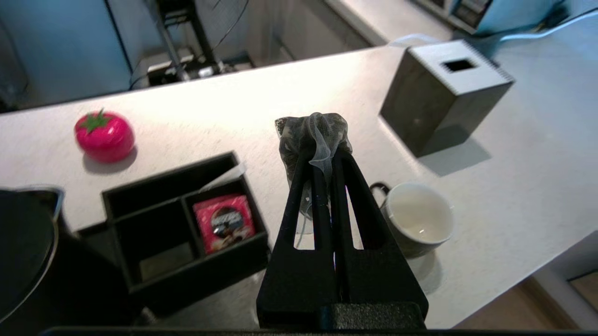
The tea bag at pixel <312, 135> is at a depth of 12.9 cm.
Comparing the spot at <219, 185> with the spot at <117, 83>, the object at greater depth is the spot at <117, 83>.
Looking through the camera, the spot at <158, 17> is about 119.8 cm away.
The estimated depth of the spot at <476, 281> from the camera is 44.4 cm.
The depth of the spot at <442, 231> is 38.5 cm.
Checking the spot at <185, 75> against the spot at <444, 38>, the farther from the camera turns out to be the spot at <185, 75>.
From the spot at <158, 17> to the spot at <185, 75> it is 23.4 cm.
